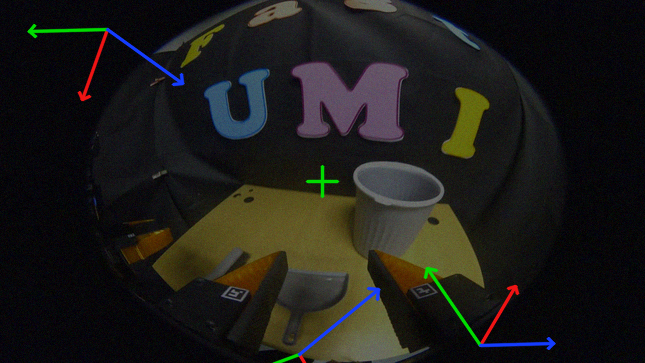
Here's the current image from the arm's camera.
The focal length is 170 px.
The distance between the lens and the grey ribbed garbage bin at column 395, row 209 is 12 in.
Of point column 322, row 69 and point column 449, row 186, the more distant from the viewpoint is point column 449, row 186.
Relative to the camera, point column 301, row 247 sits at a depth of 21 in.
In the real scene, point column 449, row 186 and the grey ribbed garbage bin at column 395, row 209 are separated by 19 in, point to point.
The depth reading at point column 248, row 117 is 21 in.
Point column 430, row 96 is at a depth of 14 in.
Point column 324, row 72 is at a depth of 15 in.
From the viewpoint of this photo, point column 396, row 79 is 14 in away.
